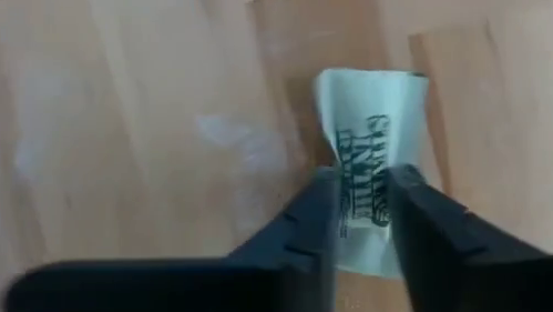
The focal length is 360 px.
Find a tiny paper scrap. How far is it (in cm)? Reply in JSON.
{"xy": [369, 100], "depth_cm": 9.1}
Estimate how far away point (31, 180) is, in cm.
9.9
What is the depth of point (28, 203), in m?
0.100
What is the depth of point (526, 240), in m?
0.107
